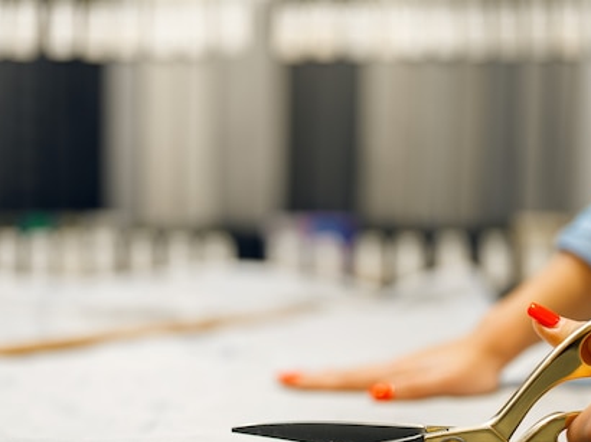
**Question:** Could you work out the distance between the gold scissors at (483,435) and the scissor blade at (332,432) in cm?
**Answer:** 8.0 cm.

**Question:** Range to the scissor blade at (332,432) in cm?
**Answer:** 73.5 cm.

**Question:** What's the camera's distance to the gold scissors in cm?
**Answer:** 71.0 cm.

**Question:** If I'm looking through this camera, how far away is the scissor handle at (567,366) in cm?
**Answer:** 70.7 cm.

